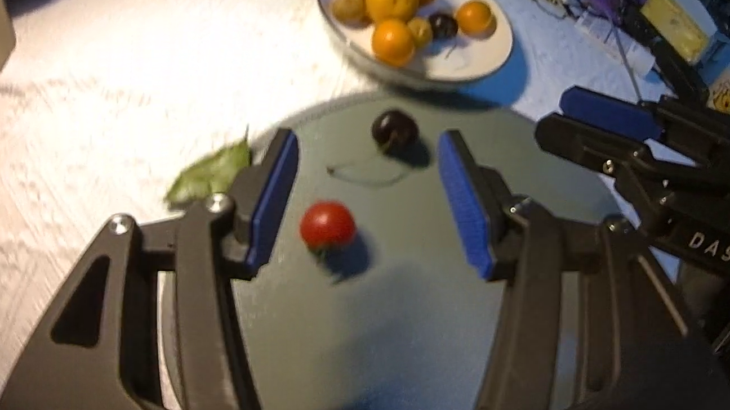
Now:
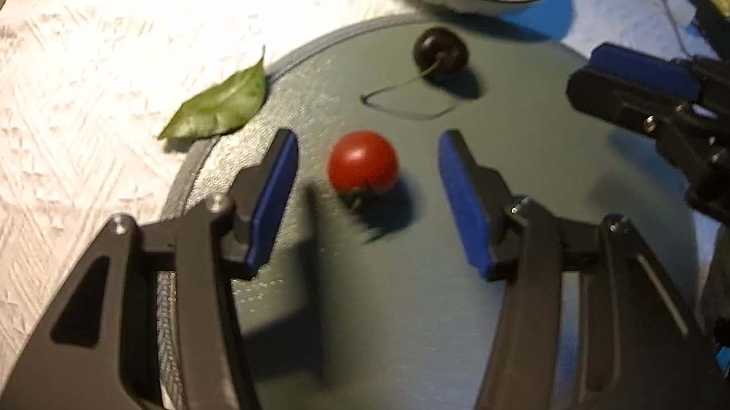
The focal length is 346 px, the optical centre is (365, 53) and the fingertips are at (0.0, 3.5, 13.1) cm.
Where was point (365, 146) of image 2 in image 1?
[329, 212]
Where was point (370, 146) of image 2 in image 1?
[333, 212]
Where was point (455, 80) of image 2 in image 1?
[409, 152]
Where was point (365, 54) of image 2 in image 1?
[331, 132]
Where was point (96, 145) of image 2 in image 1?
[108, 204]
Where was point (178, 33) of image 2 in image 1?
[173, 107]
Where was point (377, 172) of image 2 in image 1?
[338, 232]
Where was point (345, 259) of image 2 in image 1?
[316, 297]
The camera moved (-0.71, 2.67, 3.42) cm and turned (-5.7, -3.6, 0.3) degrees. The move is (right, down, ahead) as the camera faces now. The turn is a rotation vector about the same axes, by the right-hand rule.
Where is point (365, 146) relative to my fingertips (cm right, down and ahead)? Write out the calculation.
Same point in image 1: (329, 212)
Lens distortion: too large to triangulate
Estimated depth ≈ 12.1 cm
Right of the camera = (x - centre x) × depth / focal length = (365 - 365) × 12.1 / 346 = 0.0 cm
Down from the camera = (y - centre y) × depth / focal length = (146 - 53) × 12.1 / 346 = 3.3 cm
Offset = (right, down, depth) - fingertips = (0.0, 3.3, 12.1) - (0.0, 3.5, 13.1) = (0.0, -0.2, -1.0) cm
Between the fingers? yes
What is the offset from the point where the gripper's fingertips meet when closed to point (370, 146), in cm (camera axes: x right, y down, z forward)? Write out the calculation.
Same point in image 1: (333, 212)
Lens distortion: too large to triangulate
Estimated depth ≈ 12.1 cm
Right of the camera = (x - centre x) × depth / focal length = (370 - 365) × 12.1 / 346 = 0.2 cm
Down from the camera = (y - centre y) × depth / focal length = (146 - 53) × 12.1 / 346 = 3.3 cm
Offset = (right, down, depth) - fingertips = (0.2, 3.3, 12.1) - (0.0, 3.5, 13.1) = (0.2, -0.2, -1.0) cm
Between the fingers? yes
